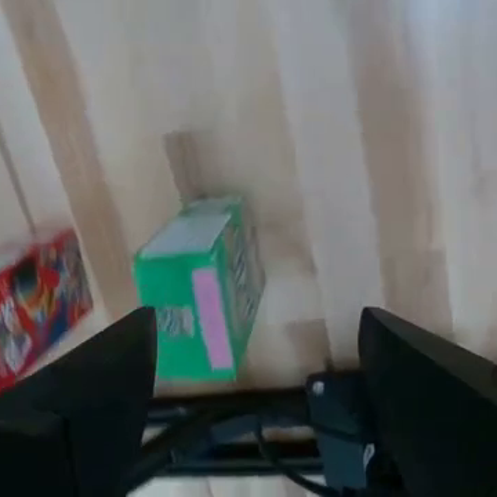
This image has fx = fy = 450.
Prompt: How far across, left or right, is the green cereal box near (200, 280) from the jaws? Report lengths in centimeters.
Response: Left: 2.0 centimetres

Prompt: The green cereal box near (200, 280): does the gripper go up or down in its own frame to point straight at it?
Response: Down

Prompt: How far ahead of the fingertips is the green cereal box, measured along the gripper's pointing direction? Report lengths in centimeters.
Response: Approximately 9.9 centimetres

